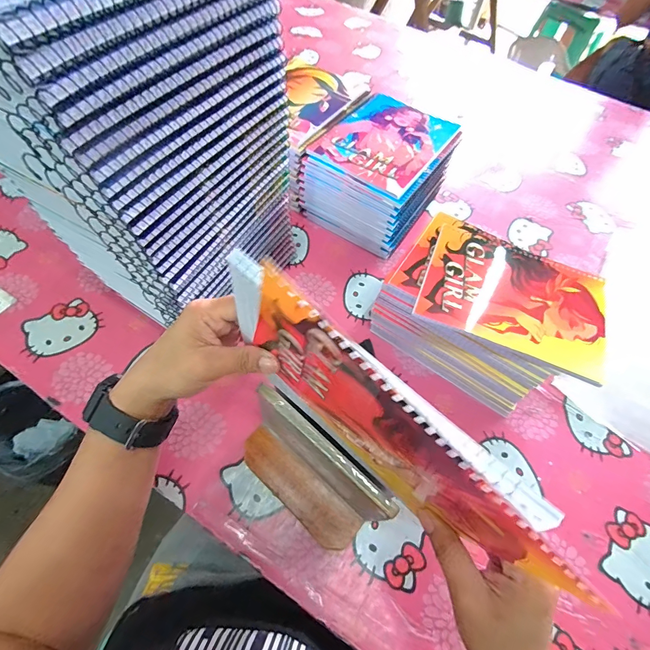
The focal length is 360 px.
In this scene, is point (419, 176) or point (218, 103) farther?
point (419, 176)

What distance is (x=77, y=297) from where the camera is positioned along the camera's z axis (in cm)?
47.5

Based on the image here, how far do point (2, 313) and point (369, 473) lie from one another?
0.499 metres

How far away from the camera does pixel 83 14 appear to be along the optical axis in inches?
6.60

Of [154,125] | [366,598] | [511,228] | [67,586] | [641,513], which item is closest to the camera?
[154,125]

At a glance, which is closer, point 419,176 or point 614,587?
point 614,587

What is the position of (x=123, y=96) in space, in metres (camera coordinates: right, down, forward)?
(-0.112, -0.127, 0.199)

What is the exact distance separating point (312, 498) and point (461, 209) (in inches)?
20.47

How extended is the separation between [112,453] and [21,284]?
356 mm

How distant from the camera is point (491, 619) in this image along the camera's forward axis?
0.676 ft

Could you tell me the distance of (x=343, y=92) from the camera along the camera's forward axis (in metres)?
0.566

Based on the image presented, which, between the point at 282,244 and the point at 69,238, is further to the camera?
the point at 282,244

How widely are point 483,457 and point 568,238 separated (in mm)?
597

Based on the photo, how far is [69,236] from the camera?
36.2 centimetres

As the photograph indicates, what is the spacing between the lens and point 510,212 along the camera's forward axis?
24.67 inches

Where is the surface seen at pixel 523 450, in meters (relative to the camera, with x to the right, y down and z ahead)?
(0.233, 0.146, 0.419)

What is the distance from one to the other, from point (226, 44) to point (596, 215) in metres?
0.678

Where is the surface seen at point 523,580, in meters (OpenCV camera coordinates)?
(0.113, 0.145, 0.203)

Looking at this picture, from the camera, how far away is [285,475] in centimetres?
37.9

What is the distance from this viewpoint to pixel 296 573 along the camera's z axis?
0.345m

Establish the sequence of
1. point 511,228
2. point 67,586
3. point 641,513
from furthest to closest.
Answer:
point 511,228
point 641,513
point 67,586

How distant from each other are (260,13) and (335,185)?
243 millimetres

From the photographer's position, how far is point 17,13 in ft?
0.493
